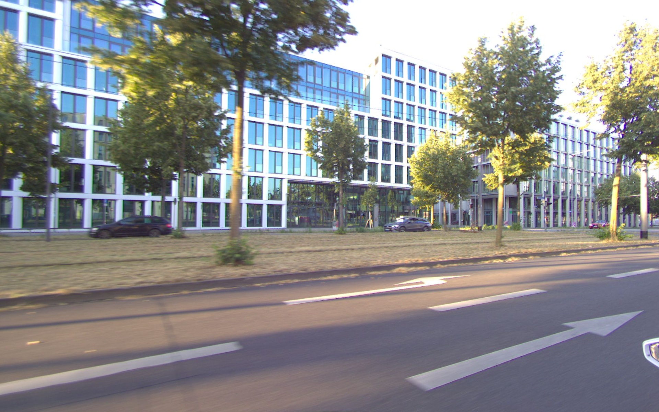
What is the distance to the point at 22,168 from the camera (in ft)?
73.9

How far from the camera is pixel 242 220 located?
42.6m

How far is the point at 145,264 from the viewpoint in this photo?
26.6 feet

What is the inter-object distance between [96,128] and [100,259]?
33061 millimetres

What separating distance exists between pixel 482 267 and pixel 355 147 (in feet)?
50.2

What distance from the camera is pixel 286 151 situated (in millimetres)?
45765

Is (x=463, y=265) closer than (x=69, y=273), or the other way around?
(x=69, y=273)

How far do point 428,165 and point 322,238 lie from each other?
43.8 feet

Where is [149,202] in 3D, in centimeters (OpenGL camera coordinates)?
(-2027, 64, -3756)

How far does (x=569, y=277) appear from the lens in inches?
301

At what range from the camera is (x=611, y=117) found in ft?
57.6

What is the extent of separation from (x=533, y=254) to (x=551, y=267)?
253 cm

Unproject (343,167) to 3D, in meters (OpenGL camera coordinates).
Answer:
(0.79, 2.67, -22.58)

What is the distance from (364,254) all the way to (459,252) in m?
3.16

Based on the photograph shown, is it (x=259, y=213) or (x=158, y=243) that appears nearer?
(x=158, y=243)

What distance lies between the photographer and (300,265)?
775 cm

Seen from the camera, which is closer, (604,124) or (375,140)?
(604,124)

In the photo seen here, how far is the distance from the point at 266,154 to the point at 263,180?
3.20 meters

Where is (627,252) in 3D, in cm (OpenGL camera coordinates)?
(1102, -158, -1261)

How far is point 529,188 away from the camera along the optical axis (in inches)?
2982

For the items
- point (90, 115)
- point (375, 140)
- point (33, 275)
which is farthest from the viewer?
point (375, 140)

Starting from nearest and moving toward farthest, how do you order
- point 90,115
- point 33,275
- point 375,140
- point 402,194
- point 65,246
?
point 33,275 < point 65,246 < point 90,115 < point 375,140 < point 402,194

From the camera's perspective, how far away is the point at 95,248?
39.5 feet
